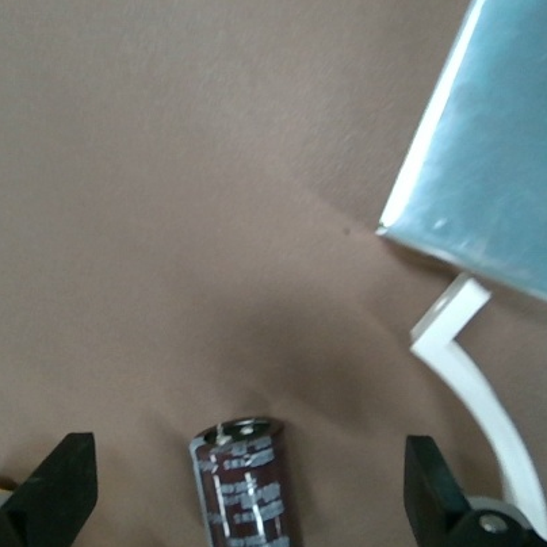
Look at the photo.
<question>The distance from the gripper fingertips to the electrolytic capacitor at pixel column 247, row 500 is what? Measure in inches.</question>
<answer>0.4</answer>
